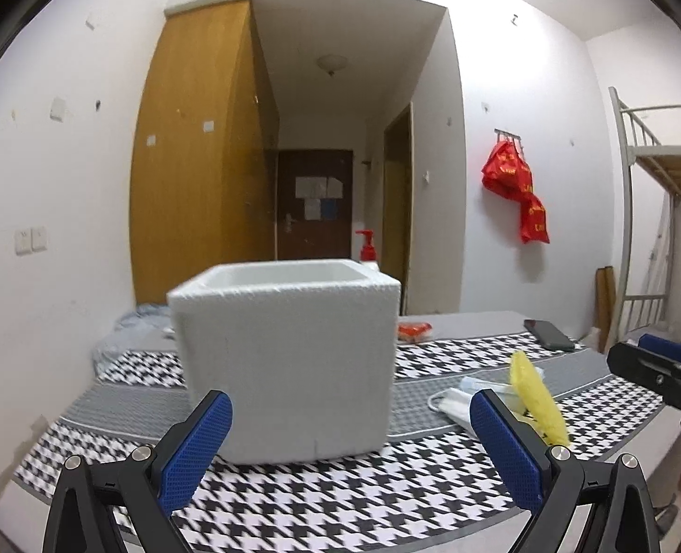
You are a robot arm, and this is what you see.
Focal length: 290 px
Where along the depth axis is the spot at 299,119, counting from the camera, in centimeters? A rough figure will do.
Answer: Somewhere near 367 centimeters.
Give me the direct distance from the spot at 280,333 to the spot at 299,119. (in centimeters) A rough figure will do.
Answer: They're about 420 centimeters apart.
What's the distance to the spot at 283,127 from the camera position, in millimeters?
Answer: Looks like 3665 millimeters.
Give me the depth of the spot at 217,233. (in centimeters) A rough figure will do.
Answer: It's 139 centimeters away.
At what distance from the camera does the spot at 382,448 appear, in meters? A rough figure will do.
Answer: Roughly 0.24 meters.
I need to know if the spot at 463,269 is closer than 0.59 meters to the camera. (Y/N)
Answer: N
